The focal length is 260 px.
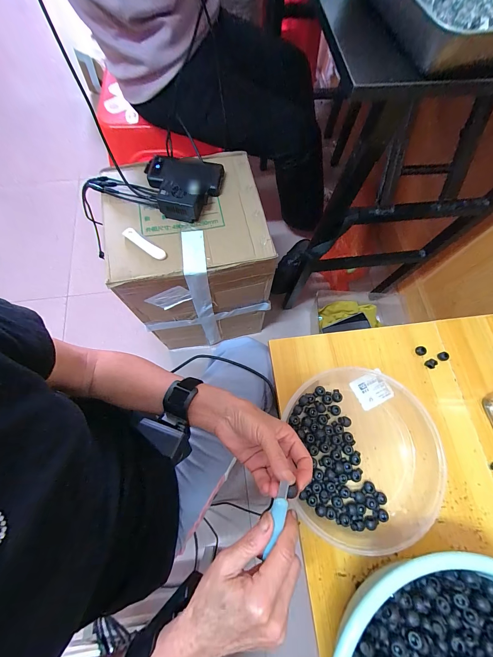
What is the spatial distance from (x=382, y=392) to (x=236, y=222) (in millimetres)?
422

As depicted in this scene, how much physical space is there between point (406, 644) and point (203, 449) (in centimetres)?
30.4

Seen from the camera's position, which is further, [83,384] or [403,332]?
[403,332]

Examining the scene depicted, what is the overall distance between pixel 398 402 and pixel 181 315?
1.688 ft

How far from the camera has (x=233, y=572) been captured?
0.23 m

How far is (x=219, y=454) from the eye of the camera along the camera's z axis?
0.41 meters

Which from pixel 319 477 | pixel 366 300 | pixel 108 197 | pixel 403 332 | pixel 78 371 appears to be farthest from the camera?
pixel 366 300

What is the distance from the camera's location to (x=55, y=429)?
23.4 centimetres

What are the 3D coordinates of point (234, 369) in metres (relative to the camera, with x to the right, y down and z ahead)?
(-0.020, 0.068, 0.440)

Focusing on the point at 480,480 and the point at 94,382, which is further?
the point at 480,480

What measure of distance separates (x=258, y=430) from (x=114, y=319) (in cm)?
94.6

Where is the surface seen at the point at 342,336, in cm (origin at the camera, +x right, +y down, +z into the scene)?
(16.3, 1.4, 44.4)

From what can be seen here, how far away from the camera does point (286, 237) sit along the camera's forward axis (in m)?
1.16

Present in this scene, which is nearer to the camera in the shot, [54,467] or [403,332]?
[54,467]

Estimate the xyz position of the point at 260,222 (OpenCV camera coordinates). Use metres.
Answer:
(0.030, -0.219, 0.545)

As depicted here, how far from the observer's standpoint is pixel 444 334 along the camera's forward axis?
46.0 cm

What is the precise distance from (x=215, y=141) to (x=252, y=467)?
2.679 ft

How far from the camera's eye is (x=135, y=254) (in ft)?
1.67

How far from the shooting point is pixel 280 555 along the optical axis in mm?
230

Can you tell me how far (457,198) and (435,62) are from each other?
1.107ft

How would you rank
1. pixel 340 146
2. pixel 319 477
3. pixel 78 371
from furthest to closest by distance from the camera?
pixel 340 146
pixel 319 477
pixel 78 371

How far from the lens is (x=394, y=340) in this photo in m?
0.45

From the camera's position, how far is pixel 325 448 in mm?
385
